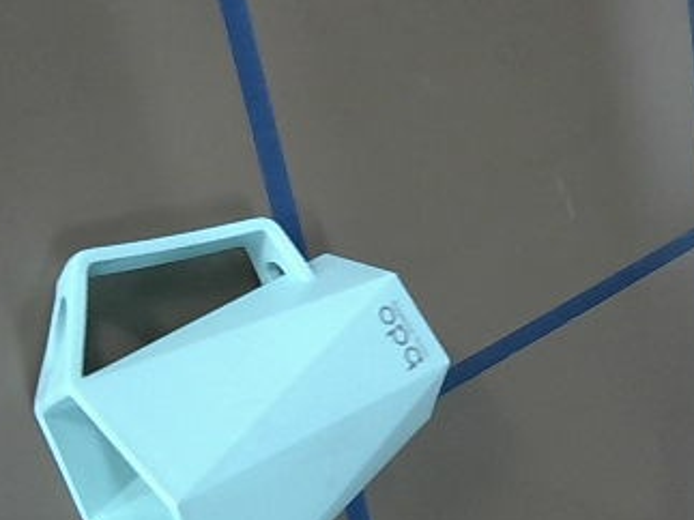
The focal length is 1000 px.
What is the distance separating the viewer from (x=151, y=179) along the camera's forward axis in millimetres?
312

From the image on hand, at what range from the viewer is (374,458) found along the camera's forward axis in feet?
0.980

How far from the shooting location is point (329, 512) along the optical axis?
28.4 centimetres

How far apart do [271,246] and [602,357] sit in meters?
0.209

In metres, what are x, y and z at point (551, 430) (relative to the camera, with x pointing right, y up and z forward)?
(0.091, -0.077, 0.449)

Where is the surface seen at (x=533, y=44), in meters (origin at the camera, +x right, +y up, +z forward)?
(0.076, 0.088, 0.407)

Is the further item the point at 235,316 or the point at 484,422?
the point at 484,422

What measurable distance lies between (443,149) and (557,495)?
0.177 metres

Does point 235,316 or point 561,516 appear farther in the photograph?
point 561,516

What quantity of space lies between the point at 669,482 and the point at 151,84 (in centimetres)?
34.5

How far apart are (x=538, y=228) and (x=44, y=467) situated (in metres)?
0.225

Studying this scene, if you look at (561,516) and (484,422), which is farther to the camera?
(561,516)

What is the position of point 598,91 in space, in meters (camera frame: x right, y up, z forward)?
(0.109, 0.073, 0.435)

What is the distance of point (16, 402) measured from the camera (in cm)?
29.5

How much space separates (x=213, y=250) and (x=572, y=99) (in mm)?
184

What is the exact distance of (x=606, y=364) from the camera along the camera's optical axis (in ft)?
1.529

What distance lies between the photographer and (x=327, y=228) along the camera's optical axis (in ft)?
1.171

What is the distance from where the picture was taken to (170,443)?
0.255 metres

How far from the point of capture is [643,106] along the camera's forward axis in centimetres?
45.5

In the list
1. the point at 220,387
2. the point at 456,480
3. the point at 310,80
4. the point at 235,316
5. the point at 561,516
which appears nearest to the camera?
the point at 220,387

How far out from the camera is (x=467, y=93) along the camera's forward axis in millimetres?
389

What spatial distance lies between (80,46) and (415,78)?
0.431 ft

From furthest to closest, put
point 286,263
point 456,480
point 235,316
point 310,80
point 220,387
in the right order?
point 456,480
point 310,80
point 286,263
point 235,316
point 220,387
